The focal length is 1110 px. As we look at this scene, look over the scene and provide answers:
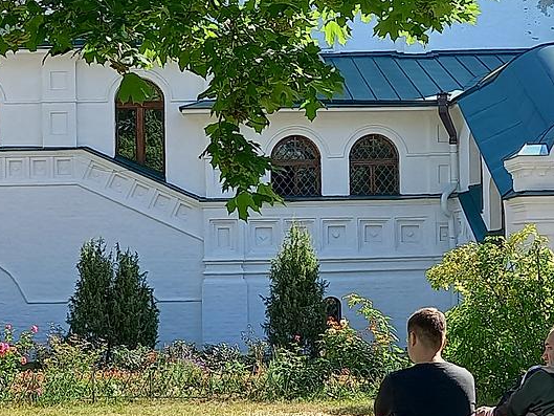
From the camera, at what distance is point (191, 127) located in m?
21.8

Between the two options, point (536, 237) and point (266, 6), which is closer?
point (266, 6)

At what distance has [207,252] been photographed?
2098 cm

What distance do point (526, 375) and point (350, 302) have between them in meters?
8.46

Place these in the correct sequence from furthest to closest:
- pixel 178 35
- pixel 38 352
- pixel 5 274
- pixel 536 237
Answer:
1. pixel 5 274
2. pixel 38 352
3. pixel 536 237
4. pixel 178 35

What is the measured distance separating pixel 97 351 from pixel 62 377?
166 centimetres

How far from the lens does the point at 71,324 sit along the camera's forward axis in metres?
18.9

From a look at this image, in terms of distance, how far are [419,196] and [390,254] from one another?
1.26m

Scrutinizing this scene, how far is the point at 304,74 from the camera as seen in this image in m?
5.64

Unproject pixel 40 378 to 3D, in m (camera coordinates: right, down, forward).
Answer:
(-3.19, 2.30, 14.75)

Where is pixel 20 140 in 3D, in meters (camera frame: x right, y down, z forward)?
(-4.86, -1.27, 20.80)

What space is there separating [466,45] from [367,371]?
11.6m

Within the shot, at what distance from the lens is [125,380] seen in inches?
594

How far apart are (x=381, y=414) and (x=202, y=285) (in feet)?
49.7

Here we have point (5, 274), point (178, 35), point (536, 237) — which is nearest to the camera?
point (178, 35)

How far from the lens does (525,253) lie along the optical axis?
46.1 ft

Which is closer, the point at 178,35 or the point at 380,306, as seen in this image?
the point at 178,35

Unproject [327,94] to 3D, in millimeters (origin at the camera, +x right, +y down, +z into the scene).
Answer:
(249, -571, 5682)

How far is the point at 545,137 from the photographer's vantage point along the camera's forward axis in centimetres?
1767

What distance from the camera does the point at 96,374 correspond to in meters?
15.1

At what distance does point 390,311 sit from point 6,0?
17128 millimetres

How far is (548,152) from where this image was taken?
1735cm

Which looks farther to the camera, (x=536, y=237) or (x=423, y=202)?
(x=423, y=202)
